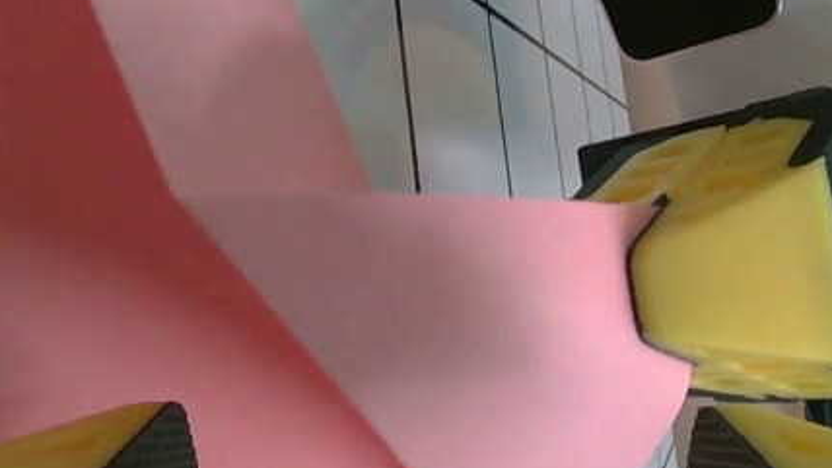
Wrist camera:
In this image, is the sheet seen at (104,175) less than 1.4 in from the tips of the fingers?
No
